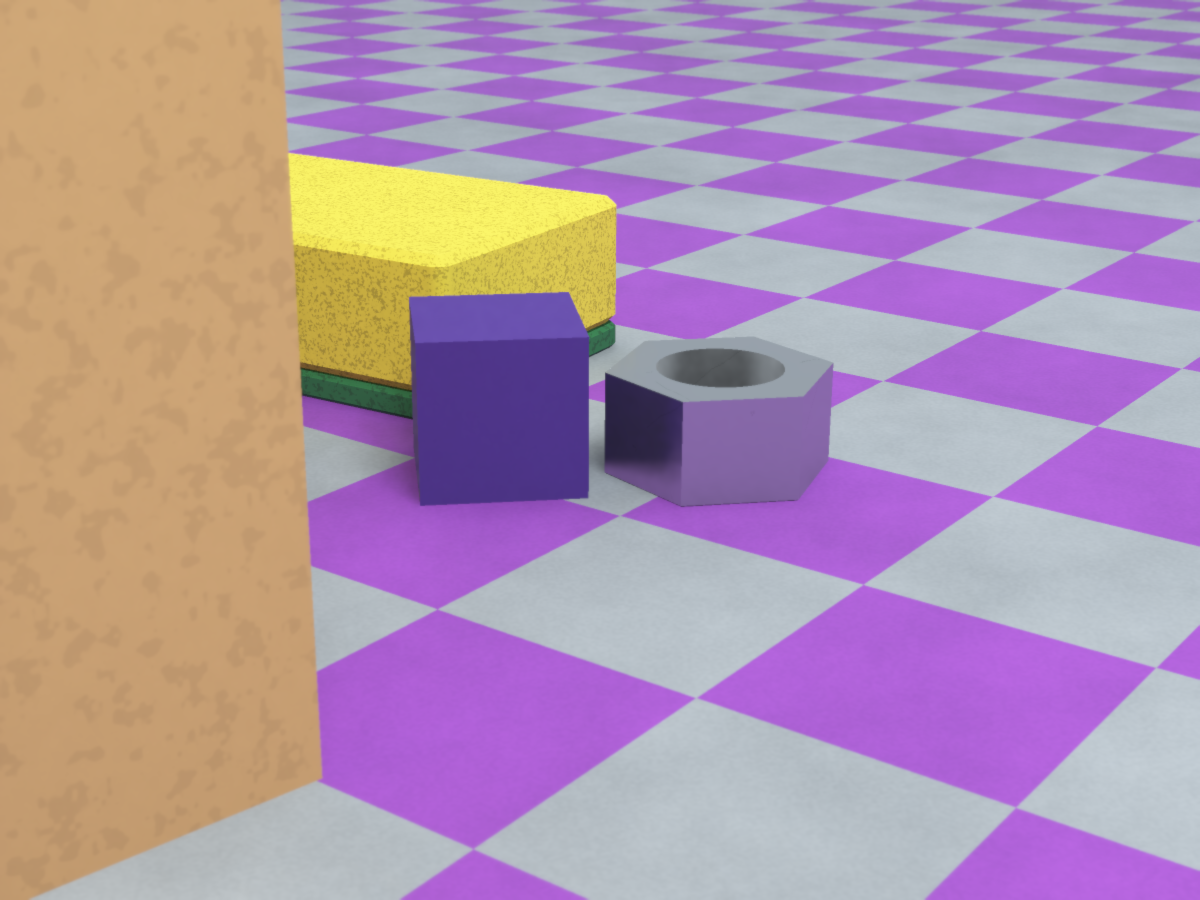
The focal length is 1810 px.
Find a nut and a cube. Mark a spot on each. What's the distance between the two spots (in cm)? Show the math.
Nut: at (718, 424), depth ≈ 32.8 cm
Cube: at (499, 398), depth ≈ 32.7 cm
Difference across the image ≈ 4.0 cm
Depth difference = 32.8 - 32.7 = 0.1 cm
Total distance = √(difference across the image² + depth difference²) = √(4.0² + 0.1²) = 4.0 cm
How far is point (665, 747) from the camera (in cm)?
25.0
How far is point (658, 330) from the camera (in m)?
0.440
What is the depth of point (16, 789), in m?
0.210
